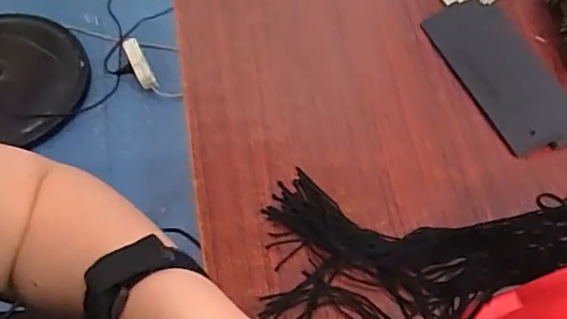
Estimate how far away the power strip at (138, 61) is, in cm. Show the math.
Edges: (126, 39), (151, 90)
Actual size ≈ 13.6 cm
Size in pixels = √((151 - 126)² + (90 - 39)²) = 57 px
Focal length ≈ 570 px
Depth = focal length · actual size / size in pixels = 570 · 13.6 / 57 = 136.0 cm
